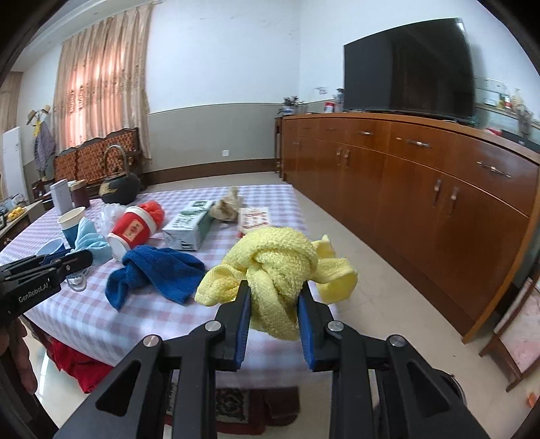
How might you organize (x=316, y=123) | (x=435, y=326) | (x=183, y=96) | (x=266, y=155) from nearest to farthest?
1. (x=435, y=326)
2. (x=316, y=123)
3. (x=183, y=96)
4. (x=266, y=155)

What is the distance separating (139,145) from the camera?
81.62 inches

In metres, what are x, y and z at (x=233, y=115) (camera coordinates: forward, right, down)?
(2.305, -0.505, -1.495)

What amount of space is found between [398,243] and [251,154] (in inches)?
88.66

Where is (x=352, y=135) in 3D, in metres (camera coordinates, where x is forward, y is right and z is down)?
(1.089, 0.481, -0.589)

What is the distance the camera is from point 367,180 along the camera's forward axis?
1051 mm

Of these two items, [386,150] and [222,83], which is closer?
[386,150]

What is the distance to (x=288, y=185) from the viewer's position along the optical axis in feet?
1.971

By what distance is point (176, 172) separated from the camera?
8.102 ft

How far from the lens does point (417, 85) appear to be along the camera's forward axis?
729mm

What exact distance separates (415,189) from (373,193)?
0.300 meters

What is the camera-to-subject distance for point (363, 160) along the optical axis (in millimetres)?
1043

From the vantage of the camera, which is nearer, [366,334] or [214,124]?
[366,334]

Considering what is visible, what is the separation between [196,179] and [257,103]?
1271 millimetres

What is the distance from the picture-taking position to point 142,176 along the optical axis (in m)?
2.259

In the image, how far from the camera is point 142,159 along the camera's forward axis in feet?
7.190

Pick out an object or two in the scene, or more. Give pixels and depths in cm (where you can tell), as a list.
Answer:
- mask (89, 243)
- long wooden sideboard (438, 189): 61.6 cm
- knotted yellow cloth (276, 257): 11.1 cm

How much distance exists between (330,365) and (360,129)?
1.237 m
